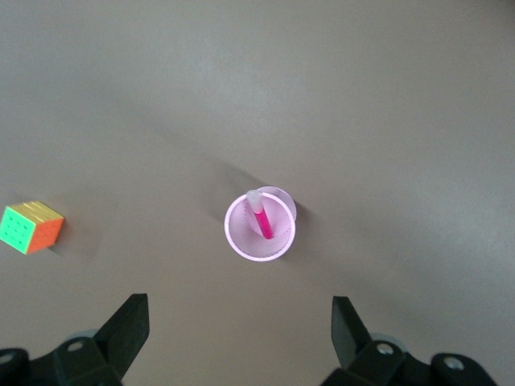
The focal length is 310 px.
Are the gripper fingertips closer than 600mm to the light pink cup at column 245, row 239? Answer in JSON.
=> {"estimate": true}
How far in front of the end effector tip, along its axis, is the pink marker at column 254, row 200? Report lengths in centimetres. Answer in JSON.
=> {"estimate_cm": 21.6}
